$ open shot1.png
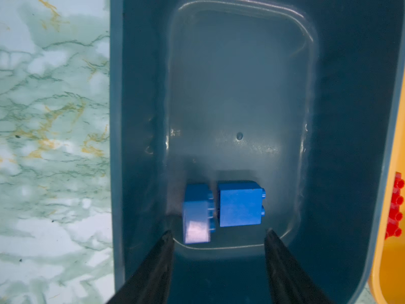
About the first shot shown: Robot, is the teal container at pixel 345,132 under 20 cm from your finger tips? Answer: Yes.
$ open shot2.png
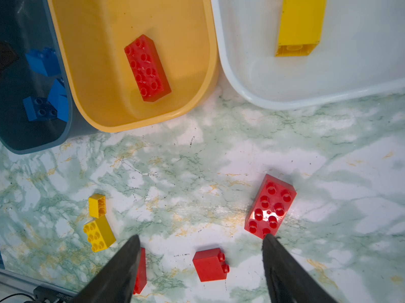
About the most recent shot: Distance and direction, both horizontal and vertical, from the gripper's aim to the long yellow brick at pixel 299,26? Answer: 8.4 cm right, then 10.9 cm up.
